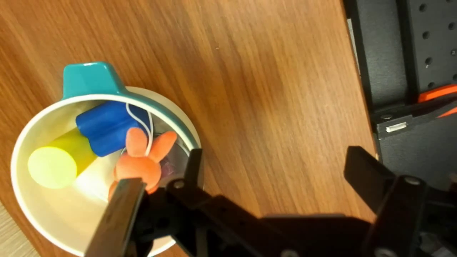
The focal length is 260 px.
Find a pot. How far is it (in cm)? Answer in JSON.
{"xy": [64, 217], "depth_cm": 20.2}
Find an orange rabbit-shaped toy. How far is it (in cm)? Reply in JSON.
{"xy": [139, 169], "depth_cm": 19.2}
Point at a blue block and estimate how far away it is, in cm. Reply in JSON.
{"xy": [110, 128], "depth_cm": 18.5}
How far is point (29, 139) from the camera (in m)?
0.168
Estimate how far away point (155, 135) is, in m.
0.215
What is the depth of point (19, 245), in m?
0.259
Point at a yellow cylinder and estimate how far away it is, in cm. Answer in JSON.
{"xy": [53, 167], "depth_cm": 16.8}
